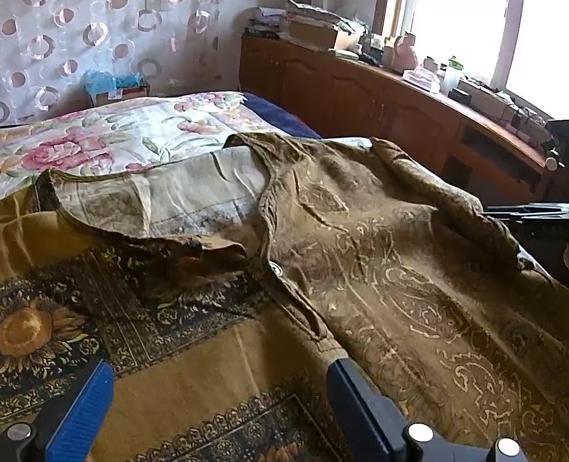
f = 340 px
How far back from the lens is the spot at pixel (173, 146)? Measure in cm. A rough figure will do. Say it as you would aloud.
ninety-four centimetres
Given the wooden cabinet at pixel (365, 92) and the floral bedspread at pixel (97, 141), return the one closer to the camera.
the floral bedspread
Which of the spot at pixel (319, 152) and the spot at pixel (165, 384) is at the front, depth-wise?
the spot at pixel (165, 384)
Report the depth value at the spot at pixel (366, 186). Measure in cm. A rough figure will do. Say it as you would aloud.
thirty-three centimetres
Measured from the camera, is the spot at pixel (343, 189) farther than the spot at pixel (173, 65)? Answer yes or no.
no
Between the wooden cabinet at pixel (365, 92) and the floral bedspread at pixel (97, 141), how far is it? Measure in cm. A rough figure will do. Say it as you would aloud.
one hundred twenty centimetres
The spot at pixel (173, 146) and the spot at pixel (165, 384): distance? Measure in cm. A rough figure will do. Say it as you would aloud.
ninety centimetres
